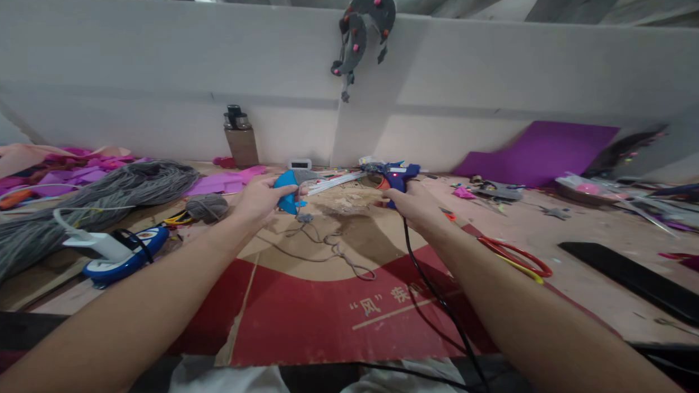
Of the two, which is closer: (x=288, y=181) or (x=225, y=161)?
(x=288, y=181)

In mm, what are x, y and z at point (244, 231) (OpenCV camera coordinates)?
(-144, 63, 222)

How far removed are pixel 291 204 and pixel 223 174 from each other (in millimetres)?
323

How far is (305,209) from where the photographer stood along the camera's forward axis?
40.4cm

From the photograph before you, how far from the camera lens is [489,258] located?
0.244 m

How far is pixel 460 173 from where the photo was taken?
77.0 cm

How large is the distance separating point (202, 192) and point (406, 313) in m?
0.521

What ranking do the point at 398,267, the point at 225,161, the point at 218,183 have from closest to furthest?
1. the point at 398,267
2. the point at 218,183
3. the point at 225,161

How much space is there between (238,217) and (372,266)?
0.225 meters

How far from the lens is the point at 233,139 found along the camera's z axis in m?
0.491

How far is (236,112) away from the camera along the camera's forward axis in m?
0.436

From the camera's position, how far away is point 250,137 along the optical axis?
505 mm

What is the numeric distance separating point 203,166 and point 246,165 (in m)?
0.150

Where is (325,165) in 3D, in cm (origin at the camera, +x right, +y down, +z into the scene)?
(-9.6, -16.1, 68.1)

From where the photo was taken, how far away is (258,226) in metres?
0.242

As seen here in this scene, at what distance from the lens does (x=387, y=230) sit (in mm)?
391

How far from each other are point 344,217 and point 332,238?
83mm

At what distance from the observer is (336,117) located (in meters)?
0.514

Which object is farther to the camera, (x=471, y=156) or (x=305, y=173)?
(x=471, y=156)

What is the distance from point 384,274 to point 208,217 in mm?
337

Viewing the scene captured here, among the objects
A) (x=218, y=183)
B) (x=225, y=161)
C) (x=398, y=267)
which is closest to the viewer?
(x=398, y=267)

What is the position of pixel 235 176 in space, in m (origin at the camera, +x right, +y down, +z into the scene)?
(-0.329, -0.075, 0.457)

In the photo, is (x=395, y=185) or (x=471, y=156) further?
(x=471, y=156)
